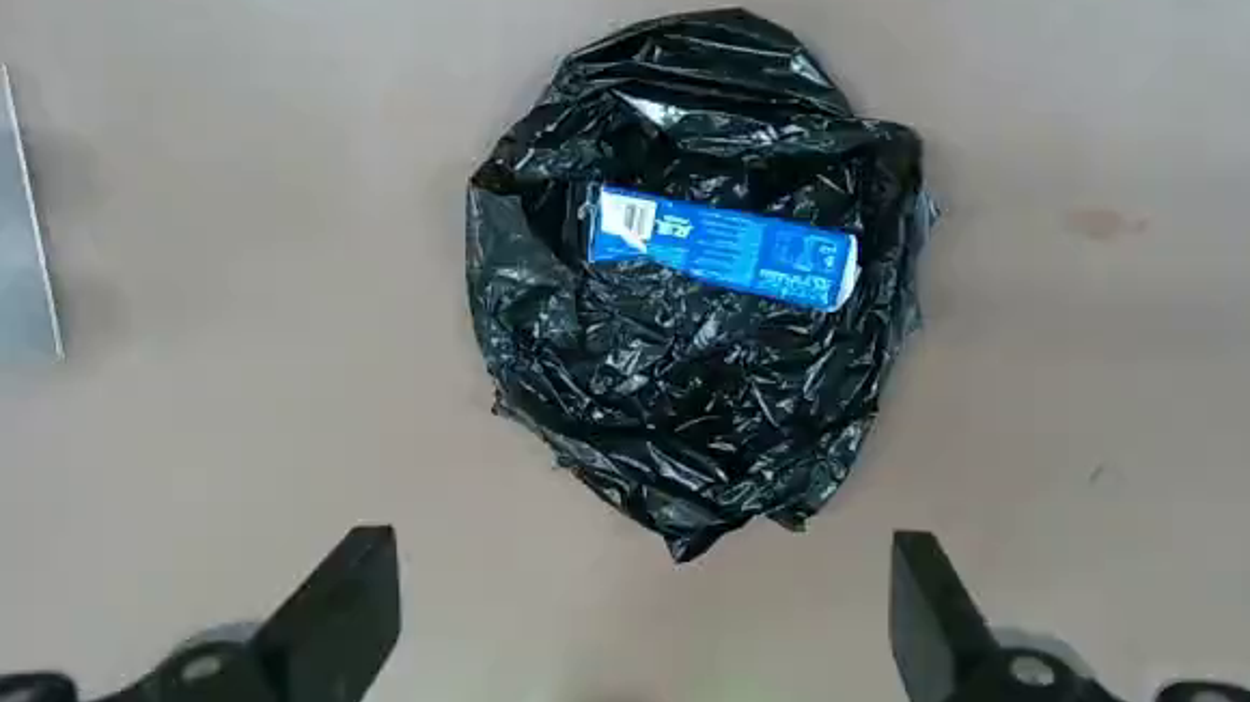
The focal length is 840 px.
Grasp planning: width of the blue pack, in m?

0.052

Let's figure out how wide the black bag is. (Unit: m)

0.330

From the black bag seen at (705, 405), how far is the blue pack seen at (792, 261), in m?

0.150

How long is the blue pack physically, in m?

0.186

